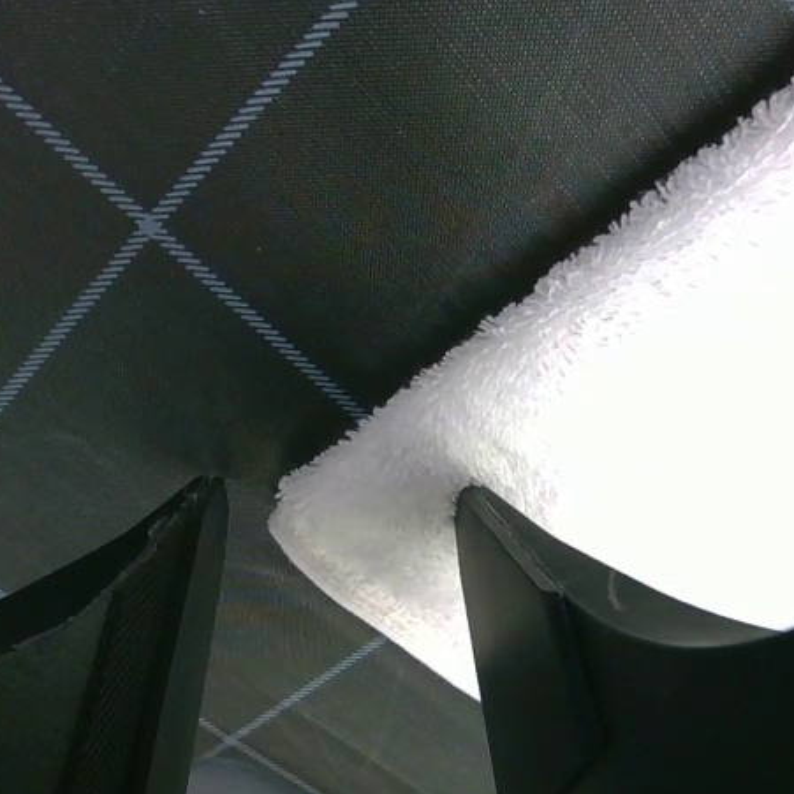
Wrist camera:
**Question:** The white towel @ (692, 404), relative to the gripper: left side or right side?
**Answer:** Right

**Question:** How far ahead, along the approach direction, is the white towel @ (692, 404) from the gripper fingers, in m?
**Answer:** 0.008 m

